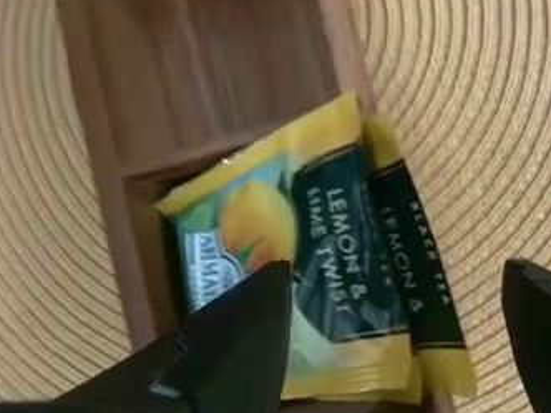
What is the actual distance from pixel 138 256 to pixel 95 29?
0.239 feet

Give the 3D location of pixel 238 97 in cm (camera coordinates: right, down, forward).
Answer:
(-1.2, -3.9, 19.5)

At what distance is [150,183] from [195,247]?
0.093ft

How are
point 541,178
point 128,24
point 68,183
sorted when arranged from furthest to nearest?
point 68,183, point 128,24, point 541,178

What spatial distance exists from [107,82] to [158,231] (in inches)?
1.93

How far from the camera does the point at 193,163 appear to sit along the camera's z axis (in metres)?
0.16

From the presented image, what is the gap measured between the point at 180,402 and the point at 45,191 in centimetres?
17.6

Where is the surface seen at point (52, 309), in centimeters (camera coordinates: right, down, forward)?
(-8.1, 3.8, 21.3)

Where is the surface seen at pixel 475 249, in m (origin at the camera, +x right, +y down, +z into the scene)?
(0.068, 0.015, 0.175)

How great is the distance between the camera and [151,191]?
0.539 feet

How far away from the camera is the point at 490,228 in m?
0.17

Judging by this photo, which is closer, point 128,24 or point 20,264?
point 128,24

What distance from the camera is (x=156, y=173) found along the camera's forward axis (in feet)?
0.53

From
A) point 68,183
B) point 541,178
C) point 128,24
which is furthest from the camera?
point 68,183

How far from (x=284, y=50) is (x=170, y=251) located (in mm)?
83

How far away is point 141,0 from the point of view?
202mm

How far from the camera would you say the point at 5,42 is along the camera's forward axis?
223 millimetres

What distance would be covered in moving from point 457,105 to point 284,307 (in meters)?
0.11

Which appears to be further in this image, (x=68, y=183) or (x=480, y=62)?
(x=68, y=183)

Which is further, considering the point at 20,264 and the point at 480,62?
the point at 20,264

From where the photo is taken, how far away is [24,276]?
0.711 ft

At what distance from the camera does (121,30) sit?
7.33 inches

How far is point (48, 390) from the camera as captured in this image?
213 mm
